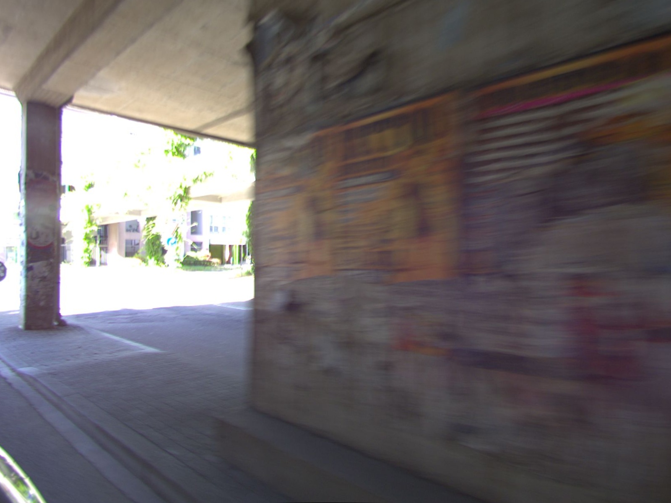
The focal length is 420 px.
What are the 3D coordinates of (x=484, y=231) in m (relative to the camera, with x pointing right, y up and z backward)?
(0.65, 0.09, -1.85)

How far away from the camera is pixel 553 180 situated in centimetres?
168

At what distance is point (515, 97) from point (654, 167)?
579 mm

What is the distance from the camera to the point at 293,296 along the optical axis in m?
14.4

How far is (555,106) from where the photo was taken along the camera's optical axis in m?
1.67

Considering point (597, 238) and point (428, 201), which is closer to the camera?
point (597, 238)

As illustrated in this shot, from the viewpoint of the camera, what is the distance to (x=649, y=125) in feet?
4.90

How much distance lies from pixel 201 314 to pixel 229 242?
40.1 metres

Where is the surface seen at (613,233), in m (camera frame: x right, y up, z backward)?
(1.02, 0.06, -1.55)

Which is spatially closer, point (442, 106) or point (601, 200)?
point (601, 200)

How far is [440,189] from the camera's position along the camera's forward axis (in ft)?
6.72

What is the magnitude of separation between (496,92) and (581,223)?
0.64m

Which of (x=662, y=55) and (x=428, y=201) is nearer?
(x=662, y=55)

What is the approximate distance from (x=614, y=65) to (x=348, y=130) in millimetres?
1279

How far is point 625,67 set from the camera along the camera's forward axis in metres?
1.54

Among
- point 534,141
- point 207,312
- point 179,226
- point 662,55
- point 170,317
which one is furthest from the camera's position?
point 179,226

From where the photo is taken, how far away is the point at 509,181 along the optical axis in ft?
5.87

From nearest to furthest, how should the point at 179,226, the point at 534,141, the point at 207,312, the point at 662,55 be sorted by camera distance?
the point at 662,55 → the point at 534,141 → the point at 207,312 → the point at 179,226

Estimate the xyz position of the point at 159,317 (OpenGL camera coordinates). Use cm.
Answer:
(-442, -162, -1047)

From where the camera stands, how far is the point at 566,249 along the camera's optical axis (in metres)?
1.65

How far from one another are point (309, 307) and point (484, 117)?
11.3 metres

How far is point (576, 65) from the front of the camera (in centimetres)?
162

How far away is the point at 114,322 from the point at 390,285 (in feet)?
32.5
